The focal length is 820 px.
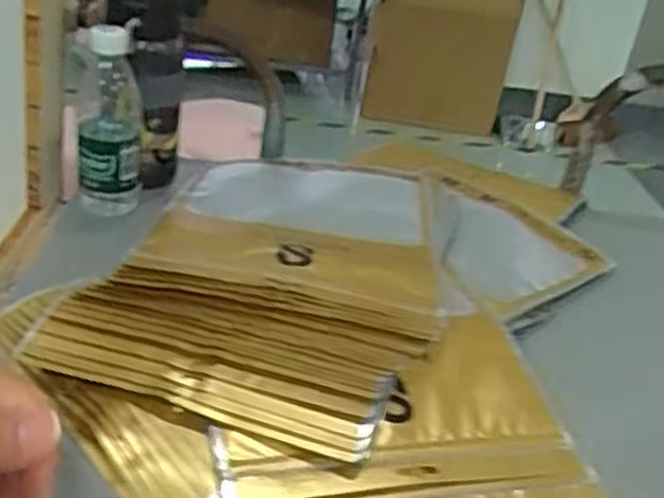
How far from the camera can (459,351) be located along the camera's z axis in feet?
2.01

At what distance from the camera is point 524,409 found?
595 millimetres

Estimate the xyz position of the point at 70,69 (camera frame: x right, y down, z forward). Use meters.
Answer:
(-0.244, -0.168, 0.765)

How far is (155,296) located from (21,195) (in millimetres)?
272

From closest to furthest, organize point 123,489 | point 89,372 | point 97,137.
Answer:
point 123,489 → point 89,372 → point 97,137

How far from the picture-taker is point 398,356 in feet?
1.90

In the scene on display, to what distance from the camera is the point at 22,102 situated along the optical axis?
0.73m

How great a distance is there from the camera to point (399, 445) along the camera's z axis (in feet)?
1.75

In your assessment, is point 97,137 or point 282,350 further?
point 97,137

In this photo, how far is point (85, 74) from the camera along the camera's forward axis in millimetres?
757

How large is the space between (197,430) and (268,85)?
0.53 m

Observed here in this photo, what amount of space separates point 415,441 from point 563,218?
0.45 meters

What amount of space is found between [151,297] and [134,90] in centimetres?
26.6

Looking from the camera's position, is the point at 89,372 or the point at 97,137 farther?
the point at 97,137

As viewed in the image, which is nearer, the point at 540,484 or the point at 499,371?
the point at 540,484

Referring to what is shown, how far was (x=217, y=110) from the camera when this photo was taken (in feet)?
5.06

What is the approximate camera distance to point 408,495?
1.661 ft

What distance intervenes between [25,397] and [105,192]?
454 mm

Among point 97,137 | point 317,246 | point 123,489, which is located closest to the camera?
point 123,489

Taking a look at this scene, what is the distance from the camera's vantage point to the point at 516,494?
52.8cm

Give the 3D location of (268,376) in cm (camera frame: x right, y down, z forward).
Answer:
(-4.2, 8.4, 54.2)

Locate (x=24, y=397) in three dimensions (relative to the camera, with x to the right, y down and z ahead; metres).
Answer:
(-0.133, 0.064, 0.356)

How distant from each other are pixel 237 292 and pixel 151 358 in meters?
0.08
